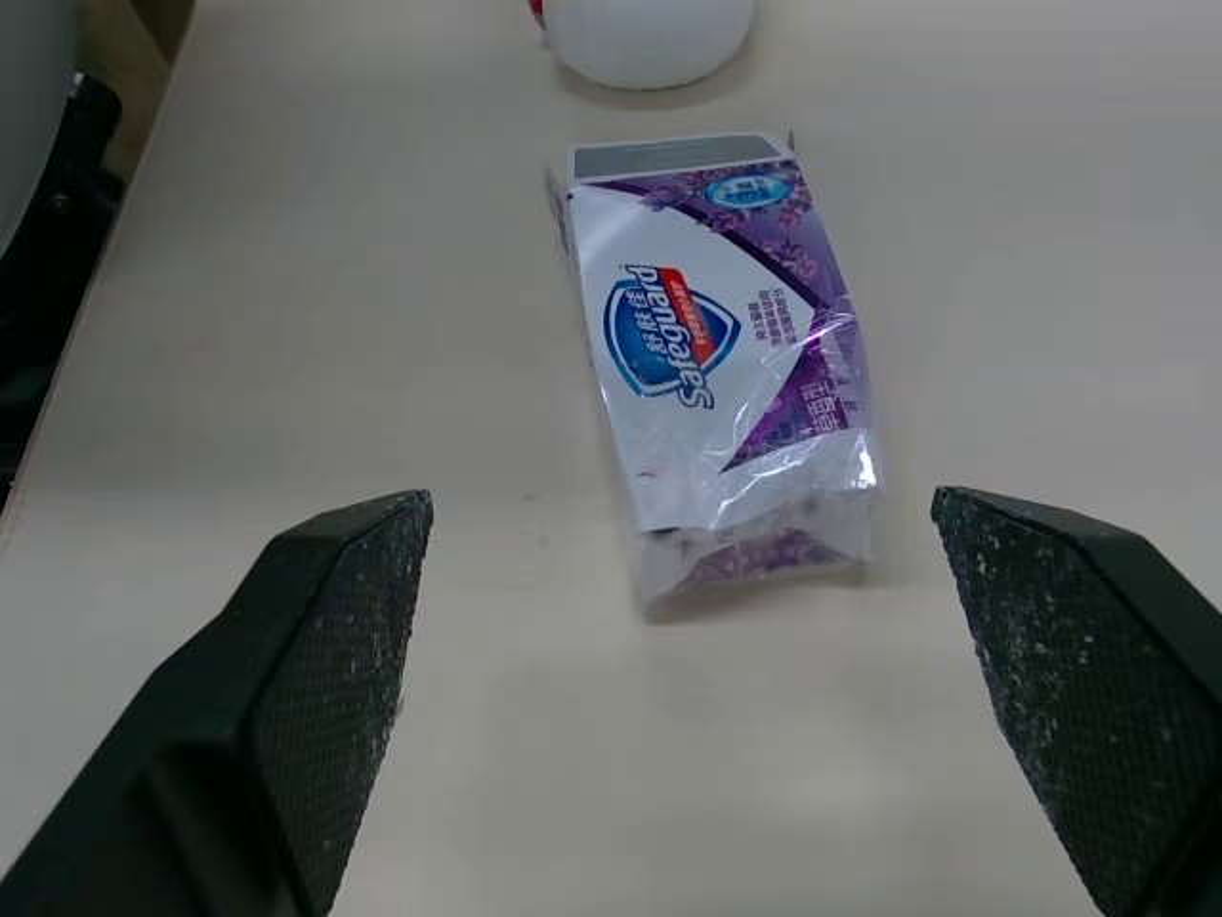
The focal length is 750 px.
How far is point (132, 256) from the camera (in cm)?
23.0
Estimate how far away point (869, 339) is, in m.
0.197
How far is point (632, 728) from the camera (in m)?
0.145
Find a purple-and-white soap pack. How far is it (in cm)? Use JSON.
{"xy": [728, 344], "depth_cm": 16.4}
